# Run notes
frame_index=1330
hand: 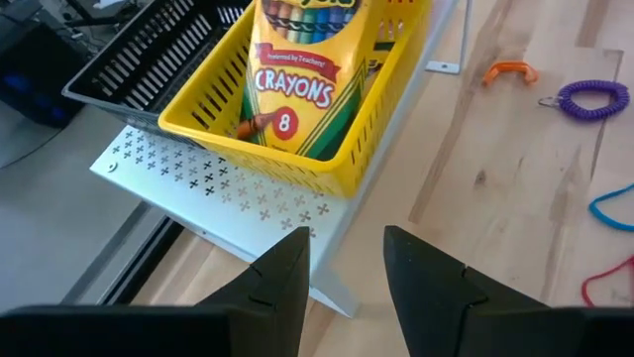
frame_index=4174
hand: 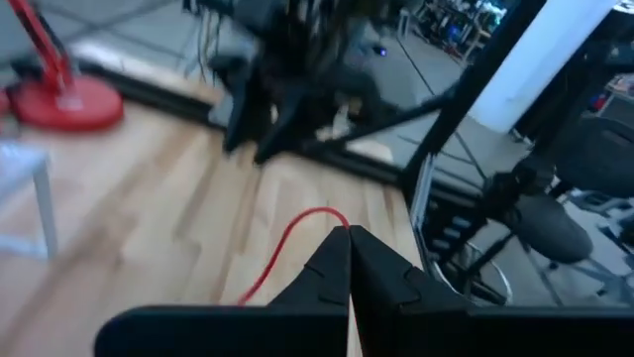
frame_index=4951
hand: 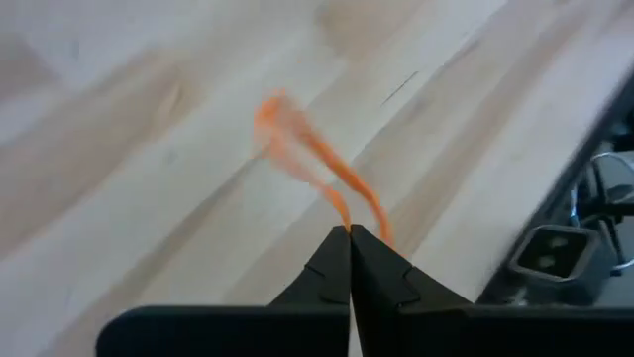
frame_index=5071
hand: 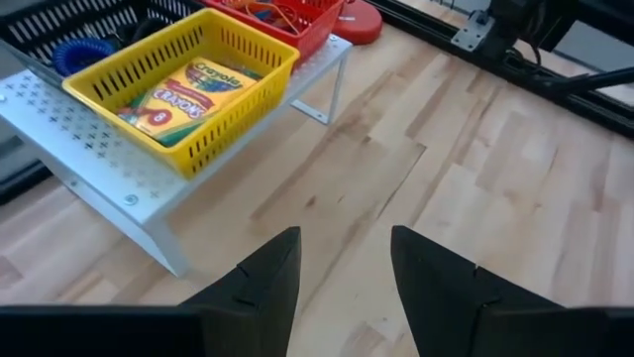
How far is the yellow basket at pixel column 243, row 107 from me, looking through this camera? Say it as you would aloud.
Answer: Two hundred fifty-eight millimetres
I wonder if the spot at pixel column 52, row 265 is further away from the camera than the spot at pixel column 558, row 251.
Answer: Nope
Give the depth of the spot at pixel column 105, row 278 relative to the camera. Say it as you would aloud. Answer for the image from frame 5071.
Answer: Three hundred forty-one millimetres
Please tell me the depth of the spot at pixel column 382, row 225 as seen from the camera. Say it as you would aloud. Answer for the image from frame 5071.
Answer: Four hundred eighteen millimetres
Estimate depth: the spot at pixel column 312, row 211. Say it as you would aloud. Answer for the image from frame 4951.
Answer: Two hundred three millimetres
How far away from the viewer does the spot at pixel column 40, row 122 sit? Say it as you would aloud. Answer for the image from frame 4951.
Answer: One hundred sixty-three millimetres
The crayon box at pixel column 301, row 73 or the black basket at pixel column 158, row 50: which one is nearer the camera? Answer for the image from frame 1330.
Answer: The crayon box
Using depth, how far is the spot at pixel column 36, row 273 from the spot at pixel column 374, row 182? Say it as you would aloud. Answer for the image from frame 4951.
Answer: One hundred ninety-four millimetres
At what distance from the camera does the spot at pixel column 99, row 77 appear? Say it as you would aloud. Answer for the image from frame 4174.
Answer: Six hundred fifteen millimetres
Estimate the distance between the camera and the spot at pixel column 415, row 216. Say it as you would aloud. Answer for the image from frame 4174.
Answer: Six hundred fifty-one millimetres
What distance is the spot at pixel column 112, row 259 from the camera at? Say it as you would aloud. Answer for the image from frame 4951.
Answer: One hundred sixty-nine millimetres
